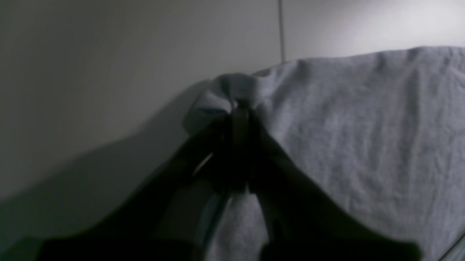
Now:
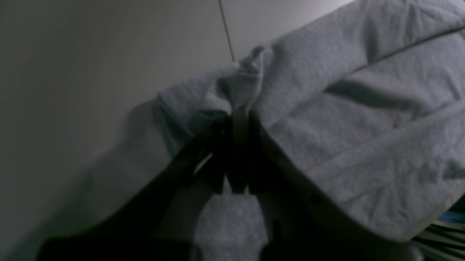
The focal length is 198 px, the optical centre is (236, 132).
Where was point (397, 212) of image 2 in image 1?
out of view
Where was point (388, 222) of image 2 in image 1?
out of view
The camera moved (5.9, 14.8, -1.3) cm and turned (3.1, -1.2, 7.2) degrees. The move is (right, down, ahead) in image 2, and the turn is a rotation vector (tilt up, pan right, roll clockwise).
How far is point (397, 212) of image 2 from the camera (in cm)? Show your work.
Match in image 1: out of view, so can't triangulate
Depth ~ 20.0 cm
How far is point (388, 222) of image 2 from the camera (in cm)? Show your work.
Match in image 1: out of view, so can't triangulate
Depth ~ 19.8 cm
